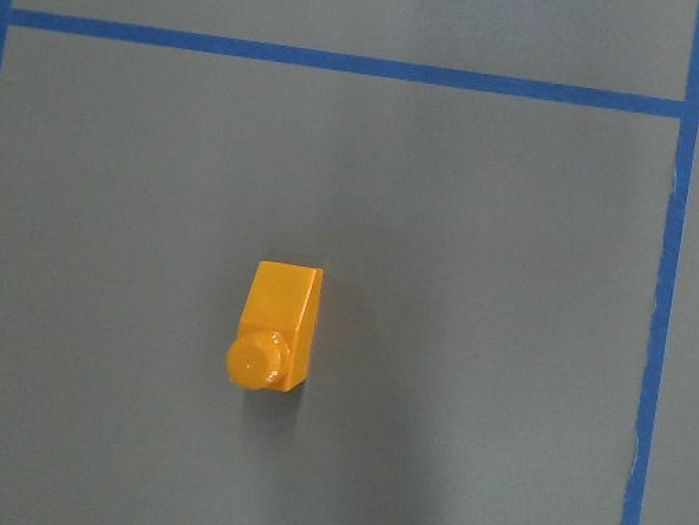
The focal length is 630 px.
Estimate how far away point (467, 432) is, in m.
0.356
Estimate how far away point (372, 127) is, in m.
0.362
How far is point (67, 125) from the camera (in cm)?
36.7
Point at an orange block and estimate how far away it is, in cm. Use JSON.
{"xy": [269, 355], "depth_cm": 30.7}
